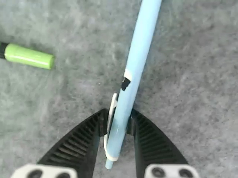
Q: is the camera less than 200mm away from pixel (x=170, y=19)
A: yes
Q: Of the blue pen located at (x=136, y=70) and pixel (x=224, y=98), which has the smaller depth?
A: the blue pen located at (x=136, y=70)
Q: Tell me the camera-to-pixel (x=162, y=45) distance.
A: 108mm
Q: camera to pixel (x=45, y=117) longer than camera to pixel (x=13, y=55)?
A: yes
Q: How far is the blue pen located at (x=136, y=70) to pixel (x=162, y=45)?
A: 25mm
